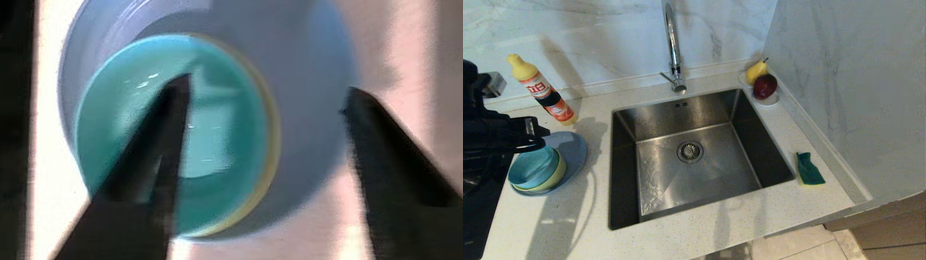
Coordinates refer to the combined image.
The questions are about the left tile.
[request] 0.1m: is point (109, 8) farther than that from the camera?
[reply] yes
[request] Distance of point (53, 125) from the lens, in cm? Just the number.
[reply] 28.7
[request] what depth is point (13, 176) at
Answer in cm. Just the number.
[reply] 29.4
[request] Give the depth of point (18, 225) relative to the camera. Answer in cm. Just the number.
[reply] 29.6
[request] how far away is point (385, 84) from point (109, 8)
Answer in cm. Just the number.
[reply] 19.6
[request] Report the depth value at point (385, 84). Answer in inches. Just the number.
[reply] 10.3
